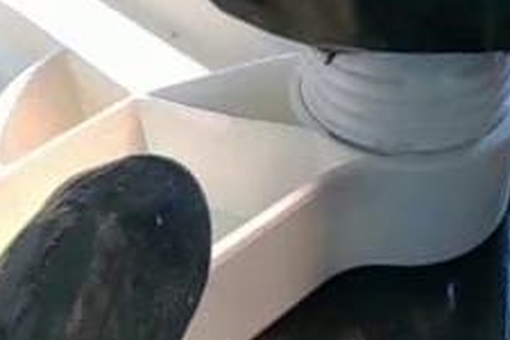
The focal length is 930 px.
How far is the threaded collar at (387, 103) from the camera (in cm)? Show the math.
Actual size ≈ 4.3 cm
Opposite edges: (293, 102), (503, 106)
Size in the image = √((503 - 293)² + (106 - 102)²) = 210 px
Distance from the camera = focal length · actual size / size in the image = 930 · 4.3 / 210 = 19.0 cm
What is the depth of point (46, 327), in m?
0.07
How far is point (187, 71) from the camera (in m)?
0.23
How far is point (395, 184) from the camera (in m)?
0.18
